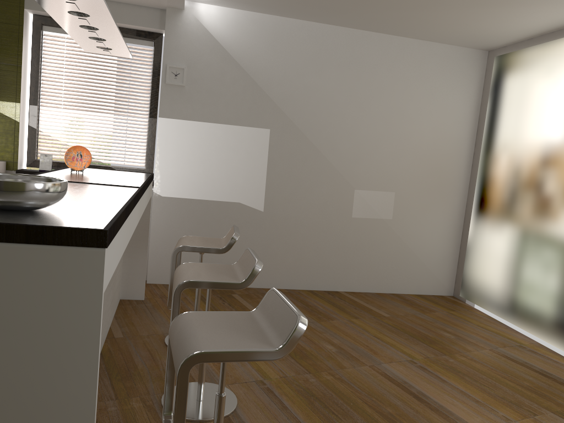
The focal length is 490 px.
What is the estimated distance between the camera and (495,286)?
16.0 feet

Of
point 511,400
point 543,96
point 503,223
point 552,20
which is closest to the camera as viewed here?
point 511,400

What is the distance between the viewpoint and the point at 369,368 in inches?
133

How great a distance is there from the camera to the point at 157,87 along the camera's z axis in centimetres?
491

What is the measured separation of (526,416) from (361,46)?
3.65m

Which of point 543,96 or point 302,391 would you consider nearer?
point 302,391

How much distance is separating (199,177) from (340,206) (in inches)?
59.5

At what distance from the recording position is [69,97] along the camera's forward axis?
478 centimetres

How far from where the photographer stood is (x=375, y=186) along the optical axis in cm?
525

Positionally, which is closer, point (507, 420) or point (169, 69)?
point (507, 420)

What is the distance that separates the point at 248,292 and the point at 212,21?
2667 mm

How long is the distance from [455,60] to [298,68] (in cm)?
174

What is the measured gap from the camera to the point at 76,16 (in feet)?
8.06

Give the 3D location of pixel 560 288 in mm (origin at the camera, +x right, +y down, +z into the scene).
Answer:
(2328, 641, 4076)

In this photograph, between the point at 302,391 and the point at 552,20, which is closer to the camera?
the point at 302,391

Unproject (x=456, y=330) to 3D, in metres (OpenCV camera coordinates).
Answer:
(1.57, 1.07, 4.39)

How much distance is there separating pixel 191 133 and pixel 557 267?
11.5 feet

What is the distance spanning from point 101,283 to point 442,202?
183 inches

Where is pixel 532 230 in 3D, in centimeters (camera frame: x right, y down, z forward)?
(228, 17, 445)

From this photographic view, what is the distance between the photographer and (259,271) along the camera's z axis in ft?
8.14

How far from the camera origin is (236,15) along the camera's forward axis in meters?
4.72

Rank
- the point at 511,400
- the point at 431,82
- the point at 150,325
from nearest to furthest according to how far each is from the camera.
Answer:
1. the point at 511,400
2. the point at 150,325
3. the point at 431,82

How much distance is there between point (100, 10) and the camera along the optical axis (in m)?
2.30
